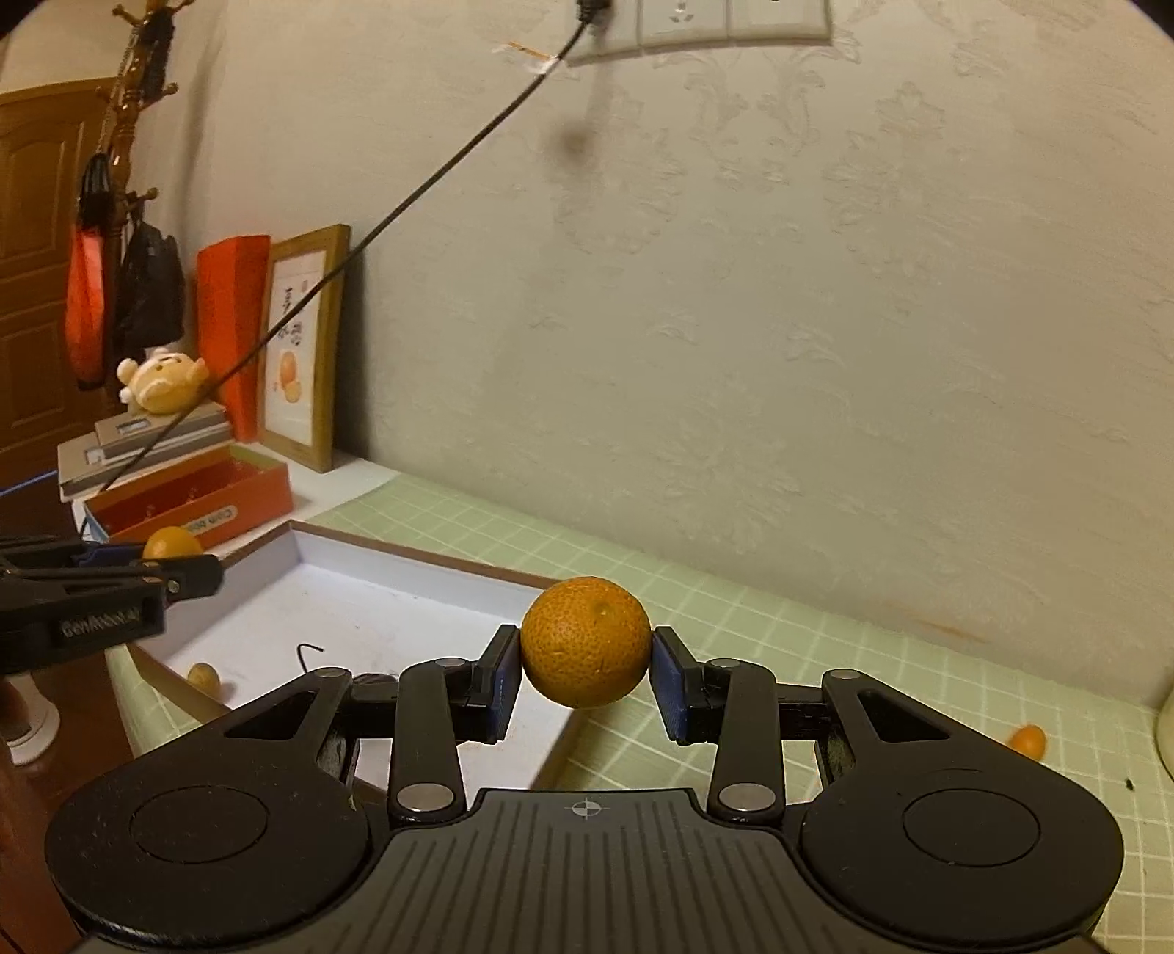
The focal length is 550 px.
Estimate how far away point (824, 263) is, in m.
0.383
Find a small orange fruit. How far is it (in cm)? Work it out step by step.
Location: (585, 634)
Edge pixels: (586, 577), (586, 707)
Span in the image = 707 − 577 = 130 px
Actual span ≈ 3.4 cm
Depth = focal length × actual span / span in the image = 550 × 3.4 / 130 = 14.4 cm
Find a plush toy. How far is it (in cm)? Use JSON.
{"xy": [161, 385], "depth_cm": 76.5}
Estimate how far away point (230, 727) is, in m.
0.066
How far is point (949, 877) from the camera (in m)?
0.038
